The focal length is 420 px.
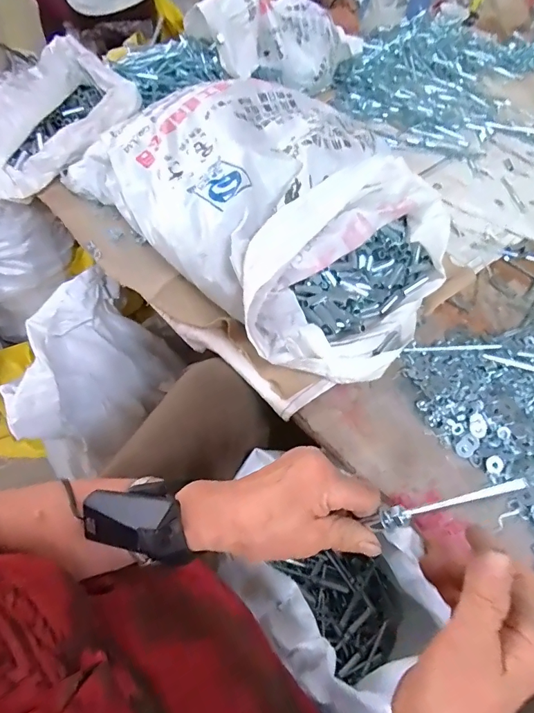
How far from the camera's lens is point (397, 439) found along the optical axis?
1.552 feet

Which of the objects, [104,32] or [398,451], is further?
[104,32]

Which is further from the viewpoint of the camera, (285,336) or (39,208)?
(39,208)

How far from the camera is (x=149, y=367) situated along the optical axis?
78.0 centimetres

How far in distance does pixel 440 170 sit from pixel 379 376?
2.129 feet

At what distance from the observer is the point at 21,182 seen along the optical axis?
71.8 centimetres

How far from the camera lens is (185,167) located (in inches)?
23.86

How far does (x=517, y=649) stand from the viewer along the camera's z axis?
0.240 m

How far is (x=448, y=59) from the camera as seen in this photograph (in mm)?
1374

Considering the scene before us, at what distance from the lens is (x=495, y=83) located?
1331 millimetres

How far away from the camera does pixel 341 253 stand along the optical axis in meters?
0.561

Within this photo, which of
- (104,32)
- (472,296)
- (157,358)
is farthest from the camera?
(104,32)

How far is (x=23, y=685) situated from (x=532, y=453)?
1.564 feet

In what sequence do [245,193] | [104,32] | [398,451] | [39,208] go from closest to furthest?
[398,451], [245,193], [39,208], [104,32]

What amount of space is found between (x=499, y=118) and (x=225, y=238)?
1.049 metres

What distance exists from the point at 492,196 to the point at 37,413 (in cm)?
95.9

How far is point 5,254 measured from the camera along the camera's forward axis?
0.888 metres

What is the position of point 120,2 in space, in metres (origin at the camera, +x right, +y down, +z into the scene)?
(-0.663, -1.595, 1.913)

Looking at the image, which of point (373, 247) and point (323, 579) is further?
point (323, 579)

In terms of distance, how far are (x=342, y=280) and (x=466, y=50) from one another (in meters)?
1.377

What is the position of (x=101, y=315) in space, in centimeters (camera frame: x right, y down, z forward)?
(-30.2, -7.5, 77.4)

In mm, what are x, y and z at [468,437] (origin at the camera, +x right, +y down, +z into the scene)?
(224, 90, 472)

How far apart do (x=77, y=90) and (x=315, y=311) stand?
0.681 meters
